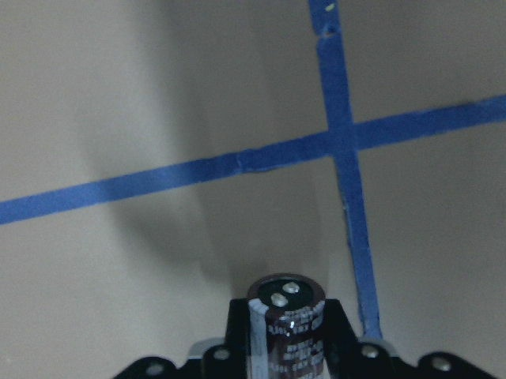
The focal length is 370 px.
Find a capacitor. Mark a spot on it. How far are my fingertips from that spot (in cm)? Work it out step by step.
Where the fingertips would meet: at (283, 321), depth ~ 16.0 cm
Capacitor: at (285, 302), depth ~ 14.0 cm
Forward = object depth - fingertip depth = 14.0 - 16.0 = -2.0 cm
Right of the fingertips ~ -0.1 cm
Down from the fingertips ~ -1.5 cm
Distance = sqrt(forward**2 + right**2 + down**2) = sqrt((-2.0)**2 + (-0.1)**2 + (-1.5)**2) = 2.5 cm
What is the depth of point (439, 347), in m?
0.18
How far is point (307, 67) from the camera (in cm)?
14.3
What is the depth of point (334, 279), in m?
0.17
